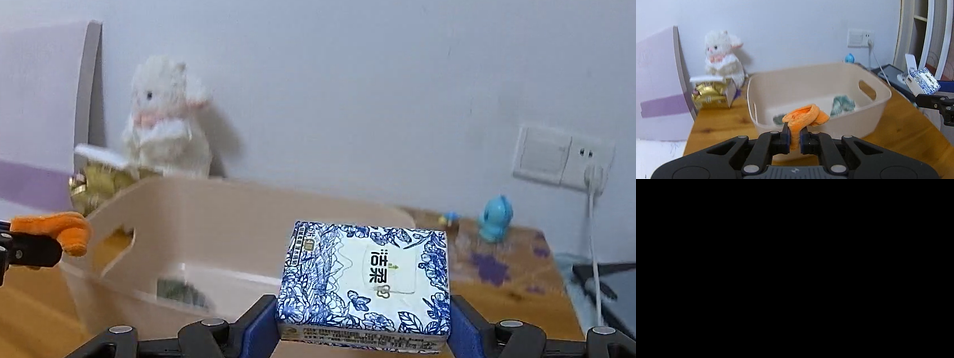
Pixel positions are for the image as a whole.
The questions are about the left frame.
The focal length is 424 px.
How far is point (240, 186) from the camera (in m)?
0.424
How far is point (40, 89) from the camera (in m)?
0.629
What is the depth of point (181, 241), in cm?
45.2
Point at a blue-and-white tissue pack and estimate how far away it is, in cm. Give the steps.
Location: (366, 279)
Edge pixels: (281, 281), (449, 293)
Apparent size = sqrt((449 - 281)**2 + (293 - 281)**2) = 168 px
Physical size ~ 5.4 cm
Depth = focal length * physical size / apparent size = 424 * 5.4 / 168 = 13.6 cm
